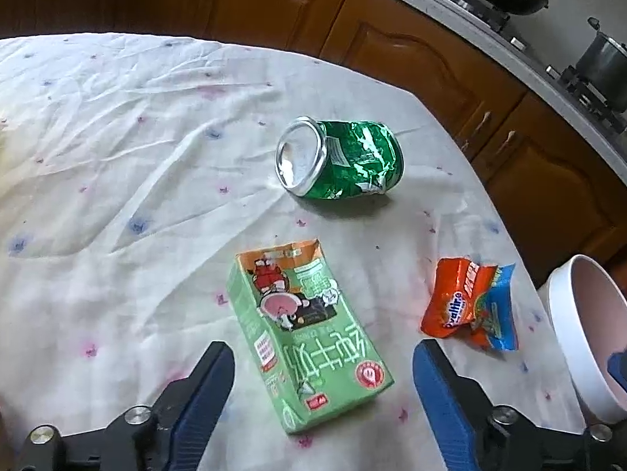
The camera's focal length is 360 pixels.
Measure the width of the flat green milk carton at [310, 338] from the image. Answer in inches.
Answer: Somewhere near 2.0 inches.
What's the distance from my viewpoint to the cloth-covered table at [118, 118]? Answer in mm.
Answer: Approximately 221 millimeters.
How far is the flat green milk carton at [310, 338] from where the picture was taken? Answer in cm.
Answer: I'd estimate 15.3 centimeters.
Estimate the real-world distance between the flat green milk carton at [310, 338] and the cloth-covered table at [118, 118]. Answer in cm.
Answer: Roughly 21.2 centimeters in a straight line.
